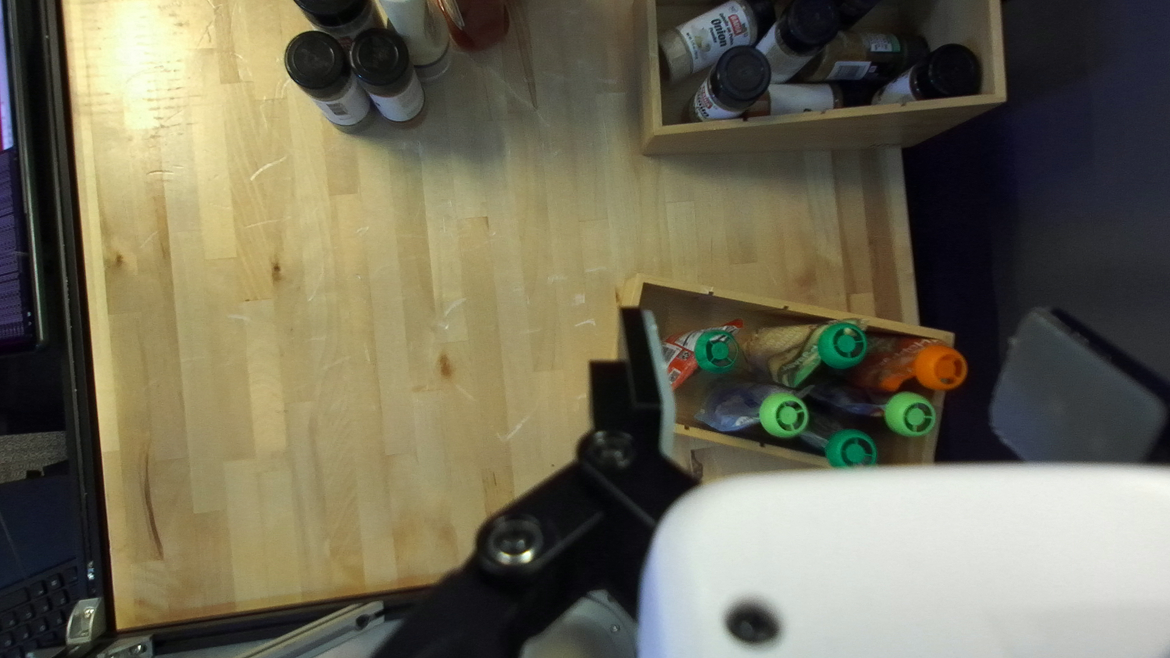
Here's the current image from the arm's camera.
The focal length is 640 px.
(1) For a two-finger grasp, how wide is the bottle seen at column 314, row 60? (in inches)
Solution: Approx. 1.5 in.
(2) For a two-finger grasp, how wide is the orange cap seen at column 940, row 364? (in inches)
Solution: Approx. 1.4 in.
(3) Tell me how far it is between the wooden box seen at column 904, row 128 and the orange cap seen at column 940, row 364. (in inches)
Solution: Approx. 9.0 in.
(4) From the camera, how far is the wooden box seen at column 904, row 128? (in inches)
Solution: Approx. 22.0 in.
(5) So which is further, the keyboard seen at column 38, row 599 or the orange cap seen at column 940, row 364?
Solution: The keyboard.
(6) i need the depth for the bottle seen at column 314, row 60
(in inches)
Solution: Approx. 18.8 in.
